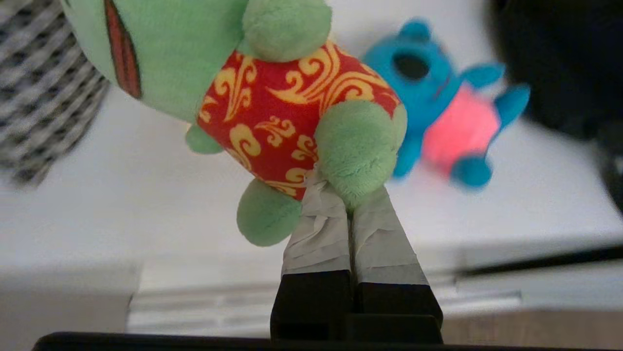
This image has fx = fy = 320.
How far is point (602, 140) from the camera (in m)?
0.342
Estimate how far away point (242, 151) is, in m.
0.138
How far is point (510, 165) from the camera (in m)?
0.374
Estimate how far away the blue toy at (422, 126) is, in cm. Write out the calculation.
Physical span ~ 11.5 cm
Opposite edges: (397, 177), (452, 66)
Span in pixels = sqrt((452 - 397)**2 + (177 - 66)**2) = 124 px
Distance from the camera = focal length * physical span / span in pixels = 320 * 11.5 / 124 = 29.7 cm
